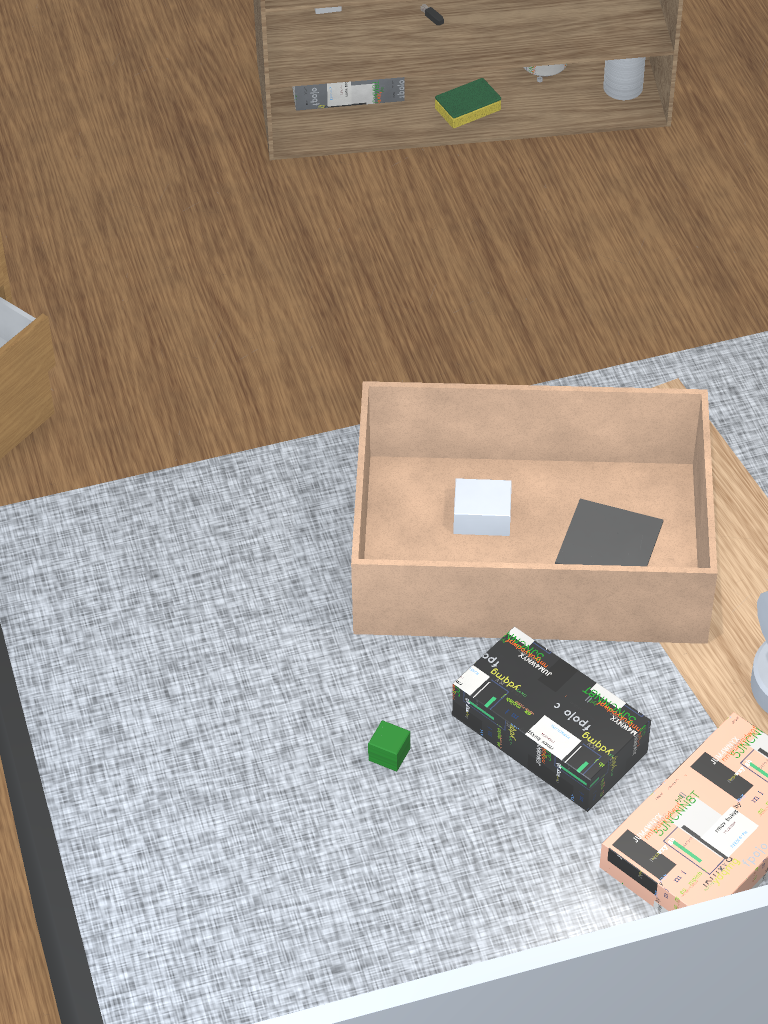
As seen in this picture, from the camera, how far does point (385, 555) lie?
2.849 m

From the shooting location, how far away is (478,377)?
13.829 feet

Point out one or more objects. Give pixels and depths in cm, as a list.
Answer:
- block (389,745): 264.9 cm

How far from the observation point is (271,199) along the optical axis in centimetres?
449.3

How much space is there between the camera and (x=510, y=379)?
4.211 m

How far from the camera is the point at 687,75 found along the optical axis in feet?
15.398

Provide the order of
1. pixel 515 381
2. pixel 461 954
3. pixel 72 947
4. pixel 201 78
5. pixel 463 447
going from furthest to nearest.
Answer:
pixel 201 78
pixel 515 381
pixel 463 447
pixel 461 954
pixel 72 947

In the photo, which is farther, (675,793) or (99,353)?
(99,353)

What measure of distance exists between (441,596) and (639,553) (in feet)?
0.829

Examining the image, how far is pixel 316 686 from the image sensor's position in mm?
2739

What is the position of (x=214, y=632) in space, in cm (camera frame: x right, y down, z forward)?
(-18.3, 13.0, 278.7)

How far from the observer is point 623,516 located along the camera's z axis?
2876 millimetres

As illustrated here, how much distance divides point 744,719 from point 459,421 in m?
0.488

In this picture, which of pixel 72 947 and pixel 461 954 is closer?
pixel 72 947

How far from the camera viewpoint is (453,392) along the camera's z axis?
2.856 meters

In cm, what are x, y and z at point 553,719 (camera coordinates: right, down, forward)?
(17.3, 21.2, 263.7)

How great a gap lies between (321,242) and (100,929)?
207.3 cm

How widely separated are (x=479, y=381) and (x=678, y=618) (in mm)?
1515
